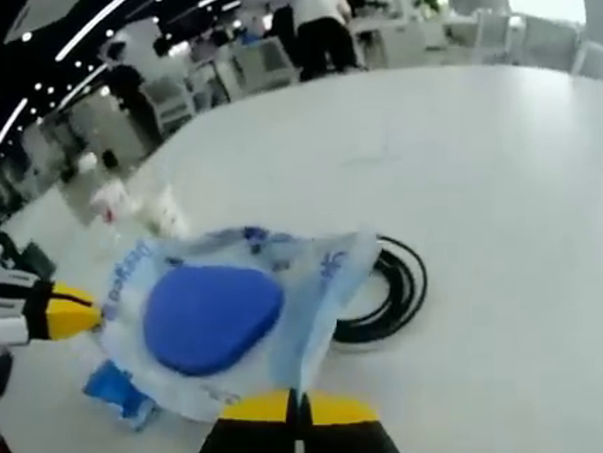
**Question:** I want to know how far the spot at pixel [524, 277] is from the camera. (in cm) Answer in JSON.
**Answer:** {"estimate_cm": 21.3}

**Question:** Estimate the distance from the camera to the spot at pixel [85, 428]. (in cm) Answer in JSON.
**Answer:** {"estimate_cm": 20.9}

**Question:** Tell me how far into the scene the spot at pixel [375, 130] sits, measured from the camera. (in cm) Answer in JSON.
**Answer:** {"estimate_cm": 50.5}

